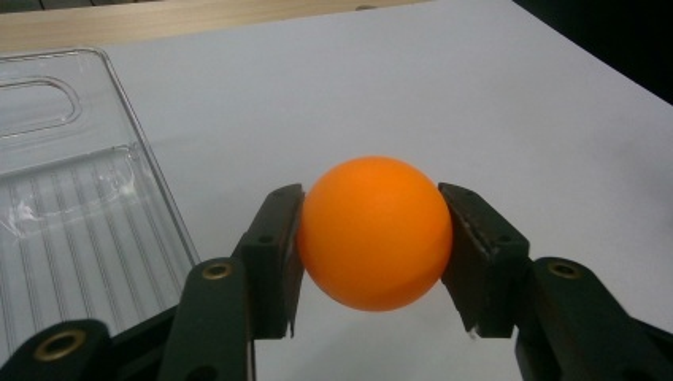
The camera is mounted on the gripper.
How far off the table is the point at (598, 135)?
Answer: 0.0 inches
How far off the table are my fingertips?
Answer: 4.2 inches
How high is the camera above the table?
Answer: 7.8 inches
